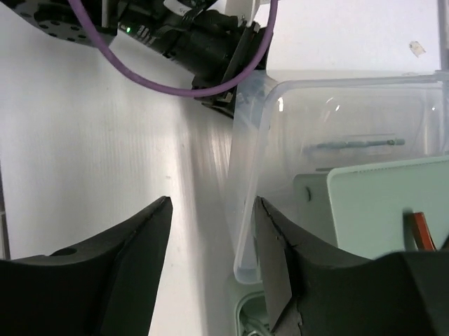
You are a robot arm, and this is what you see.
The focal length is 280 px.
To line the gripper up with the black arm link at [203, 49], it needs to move 1.6 centimetres to the left.
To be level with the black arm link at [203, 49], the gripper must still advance 18.3 centimetres.
